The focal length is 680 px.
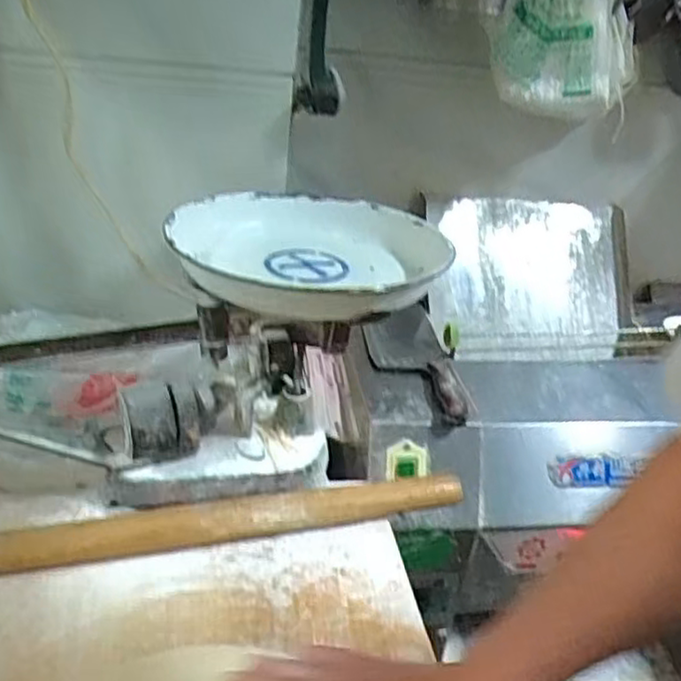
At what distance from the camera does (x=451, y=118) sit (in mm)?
991

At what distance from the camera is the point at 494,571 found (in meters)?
0.85

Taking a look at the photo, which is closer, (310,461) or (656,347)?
(310,461)

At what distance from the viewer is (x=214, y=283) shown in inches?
21.86

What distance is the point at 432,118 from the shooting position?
3.198ft

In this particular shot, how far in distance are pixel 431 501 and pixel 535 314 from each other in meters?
0.51

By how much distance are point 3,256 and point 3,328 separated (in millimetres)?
104

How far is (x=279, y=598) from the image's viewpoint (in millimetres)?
597

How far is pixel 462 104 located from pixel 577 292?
34.5 centimetres

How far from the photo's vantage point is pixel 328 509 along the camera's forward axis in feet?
2.15

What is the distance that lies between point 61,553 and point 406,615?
0.992 feet

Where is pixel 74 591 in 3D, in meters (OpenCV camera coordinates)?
(-0.225, 0.212, 0.577)

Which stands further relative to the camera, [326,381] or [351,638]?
[326,381]

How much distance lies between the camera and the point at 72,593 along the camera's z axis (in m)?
0.58

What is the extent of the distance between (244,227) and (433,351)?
340mm

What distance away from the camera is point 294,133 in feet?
2.63

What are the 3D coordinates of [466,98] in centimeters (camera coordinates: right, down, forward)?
(17.6, -33.9, 95.7)

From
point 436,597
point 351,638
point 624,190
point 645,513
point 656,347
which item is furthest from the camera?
point 624,190

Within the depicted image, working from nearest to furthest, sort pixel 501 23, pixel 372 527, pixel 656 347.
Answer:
pixel 372 527
pixel 501 23
pixel 656 347

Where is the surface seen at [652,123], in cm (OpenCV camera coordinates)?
(47.4, -33.0, 103.9)

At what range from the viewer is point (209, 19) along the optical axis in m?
0.68

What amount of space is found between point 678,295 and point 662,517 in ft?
3.00

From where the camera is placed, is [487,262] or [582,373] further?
[487,262]
